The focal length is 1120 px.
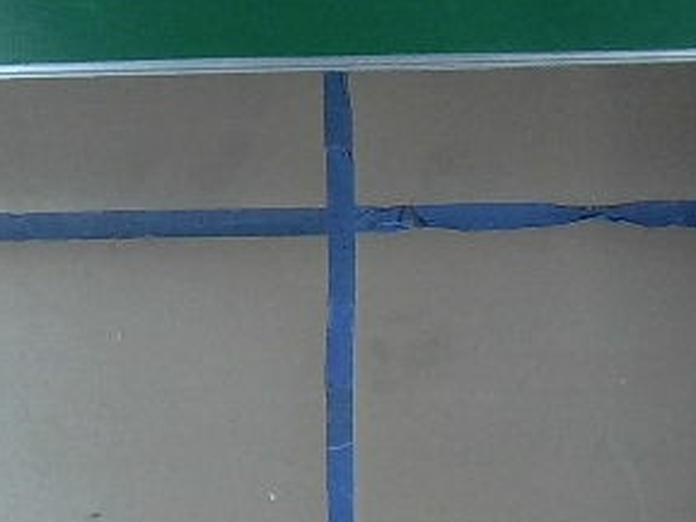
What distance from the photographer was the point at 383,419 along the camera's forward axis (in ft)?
1.390

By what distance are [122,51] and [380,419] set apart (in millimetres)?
169

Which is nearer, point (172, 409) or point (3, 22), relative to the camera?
point (3, 22)

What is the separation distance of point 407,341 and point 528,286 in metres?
0.049

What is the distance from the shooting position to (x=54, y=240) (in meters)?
0.410

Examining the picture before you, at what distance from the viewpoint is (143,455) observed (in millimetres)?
417

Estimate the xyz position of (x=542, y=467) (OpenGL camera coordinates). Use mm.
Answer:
(74, -79, -430)

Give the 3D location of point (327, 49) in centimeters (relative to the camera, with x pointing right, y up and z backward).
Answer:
(-0.6, 6.2, -34.1)

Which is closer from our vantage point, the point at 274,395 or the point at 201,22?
the point at 201,22

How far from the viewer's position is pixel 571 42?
34.7 cm

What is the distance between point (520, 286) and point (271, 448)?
4.37 inches

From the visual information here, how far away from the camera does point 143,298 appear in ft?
1.357

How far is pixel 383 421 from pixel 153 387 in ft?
0.288

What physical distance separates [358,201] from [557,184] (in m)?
0.073

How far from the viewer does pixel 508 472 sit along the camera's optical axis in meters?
0.429

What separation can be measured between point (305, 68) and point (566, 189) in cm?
12.6

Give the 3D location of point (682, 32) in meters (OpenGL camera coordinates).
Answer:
(0.098, 0.067, -0.350)

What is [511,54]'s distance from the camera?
0.346 meters

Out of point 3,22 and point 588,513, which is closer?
point 3,22

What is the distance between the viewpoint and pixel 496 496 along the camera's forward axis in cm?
42.9

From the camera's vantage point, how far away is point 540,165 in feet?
1.389
